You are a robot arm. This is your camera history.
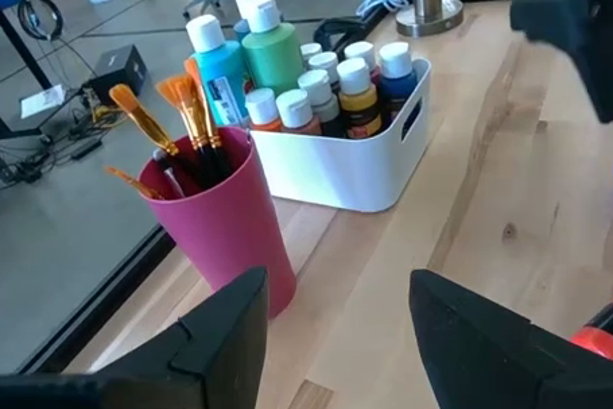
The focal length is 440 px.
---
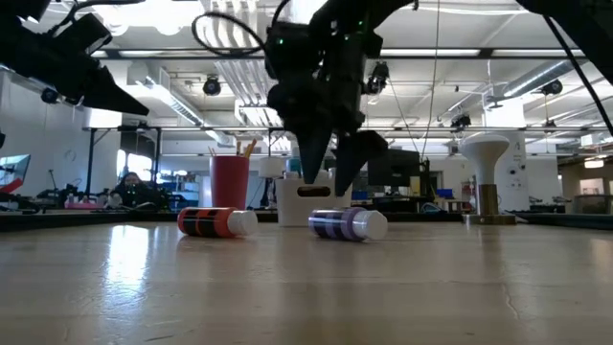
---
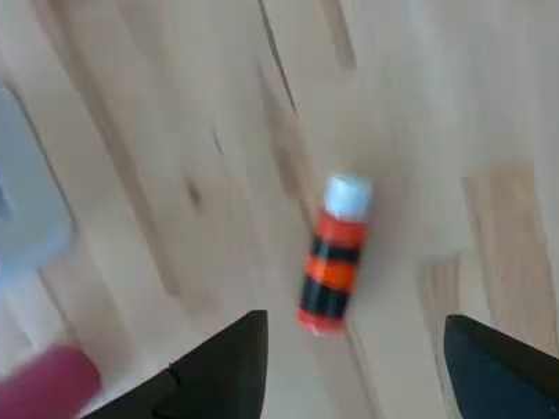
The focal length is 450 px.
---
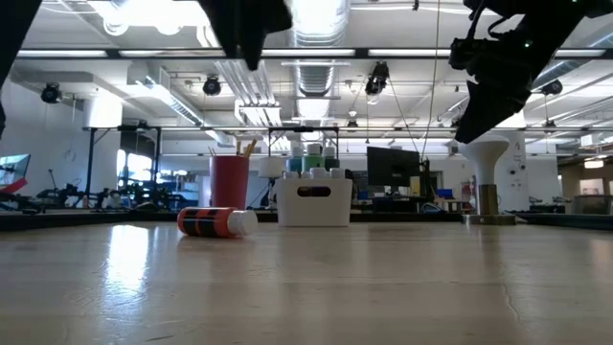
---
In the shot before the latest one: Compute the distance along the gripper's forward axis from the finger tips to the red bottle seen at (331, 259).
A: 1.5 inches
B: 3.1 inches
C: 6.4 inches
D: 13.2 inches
C
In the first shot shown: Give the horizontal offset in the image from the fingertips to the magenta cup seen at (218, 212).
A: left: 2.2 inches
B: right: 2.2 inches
A
